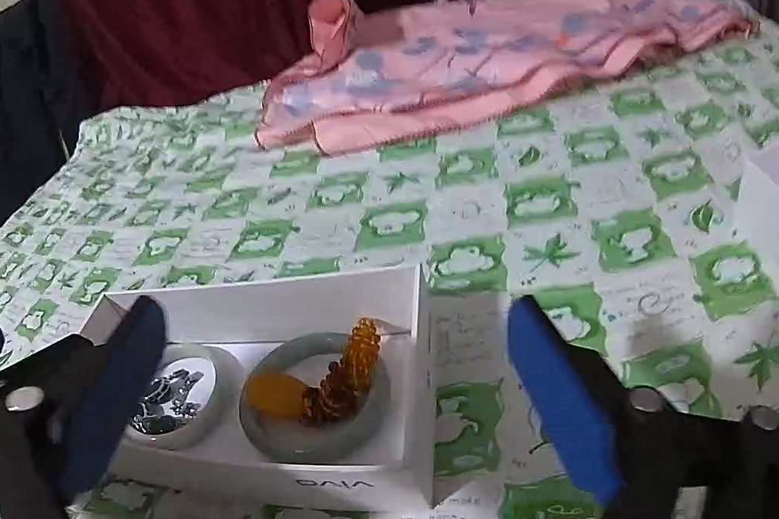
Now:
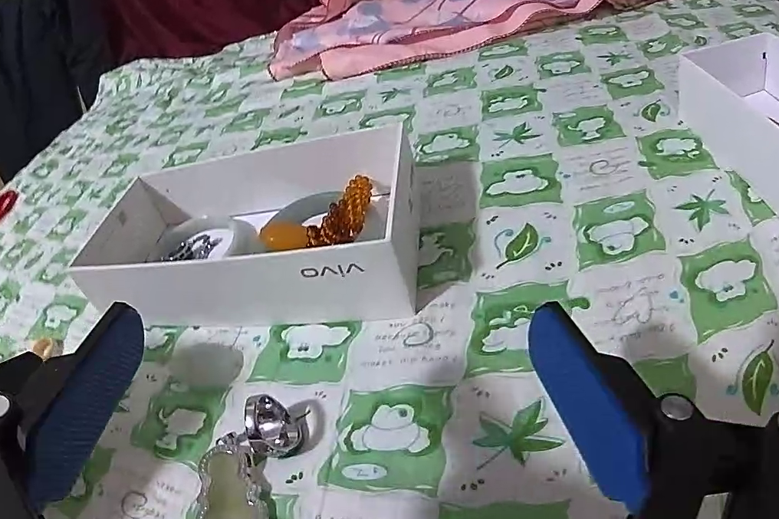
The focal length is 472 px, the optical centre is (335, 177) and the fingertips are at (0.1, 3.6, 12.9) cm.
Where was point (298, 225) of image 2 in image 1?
[293, 384]
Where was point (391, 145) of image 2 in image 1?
[404, 286]
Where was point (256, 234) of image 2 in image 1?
[242, 382]
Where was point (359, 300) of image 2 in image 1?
[366, 502]
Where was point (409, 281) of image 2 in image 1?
[427, 480]
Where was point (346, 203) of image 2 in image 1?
[349, 362]
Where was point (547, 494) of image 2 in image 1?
out of view
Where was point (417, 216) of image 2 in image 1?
[435, 376]
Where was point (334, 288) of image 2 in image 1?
[336, 492]
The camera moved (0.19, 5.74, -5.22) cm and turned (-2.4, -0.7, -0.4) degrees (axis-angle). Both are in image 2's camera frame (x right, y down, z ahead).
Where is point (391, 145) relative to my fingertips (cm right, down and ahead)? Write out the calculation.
Same point in image 1: (404, 286)
Lens distortion: small
Without the rotation = (404, 286) rotated by (2.4, 0.7, 0.4) degrees = (409, 266)
Parallax in y = 266 − 145 = 121 px
Pixels from centre = 266 − 177 = 89 px
Depth = (focal length × move down − pixels from centre × move ahead) ÷ parallax = (472 × 5.74 − 89 × (-5.22)) ÷ 121 = (2709.28 − (-464.58)) ÷ 121 = 3173.86 ÷ 121 = 26.2 cm
Right of the camera = (x − centre x) × depth ÷ focal length = (391 − 335) × 26.2 ÷ 472 = 3.1 cm
Down from the camera = (y − centre y) × depth ÷ focal length = (145 − 177) × 26.2 ÷ 472 = -1.8 cm
Offset = (right, down, depth) − fingertips = (3.1, -1.8, 26.2) − (0.1, 3.6, 12.9) = (3.0, -5.4, 13.3) cm
Is that point where the fingertips would close? no
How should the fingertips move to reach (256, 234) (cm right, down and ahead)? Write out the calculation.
Same point in image 1: (242, 382)
Lens distortion: too large to triangulate
Depth ≈ 28.1 cm
Right of the camera = (x − centre x) × depth ÷ focal length = (256 − 335) × 28.1 ÷ 472 = -4.7 cm
Down from the camera = (y − centre y) × depth ÷ focal length = (234 − 177) × 28.1 ÷ 472 = 3.4 cm
Offset = (right, down, depth) − fingertips = (-4.7, 3.4, 28.1) − (0.1, 3.6, 12.9) = (-4.8, -0.2, 15.2) cm
Is that point where the fingertips would close? no
